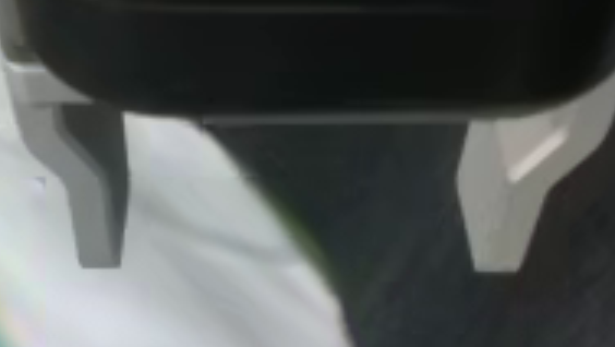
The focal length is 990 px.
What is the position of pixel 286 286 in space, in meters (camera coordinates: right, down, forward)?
(-0.016, 0.085, 0.747)

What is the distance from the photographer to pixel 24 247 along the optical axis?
0.50 meters

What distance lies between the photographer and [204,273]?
2.163 feet

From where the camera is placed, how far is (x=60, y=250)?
0.52 meters

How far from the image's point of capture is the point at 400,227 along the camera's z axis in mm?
727

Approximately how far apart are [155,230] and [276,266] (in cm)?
13.5

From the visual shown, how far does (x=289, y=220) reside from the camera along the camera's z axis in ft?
2.79

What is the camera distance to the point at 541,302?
0.61 meters

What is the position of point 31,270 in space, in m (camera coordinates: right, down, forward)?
(-0.137, 0.048, 0.484)

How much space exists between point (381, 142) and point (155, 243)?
22.8 cm

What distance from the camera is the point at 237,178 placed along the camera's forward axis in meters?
0.86

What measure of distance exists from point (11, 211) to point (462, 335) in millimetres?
296

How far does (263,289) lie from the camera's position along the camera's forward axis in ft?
2.34

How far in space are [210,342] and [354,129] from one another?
0.30 meters

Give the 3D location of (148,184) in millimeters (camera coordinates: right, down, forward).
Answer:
(-115, 8, 712)

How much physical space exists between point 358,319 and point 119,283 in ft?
0.76

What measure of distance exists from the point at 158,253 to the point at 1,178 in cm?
12.4

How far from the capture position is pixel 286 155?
0.88 metres
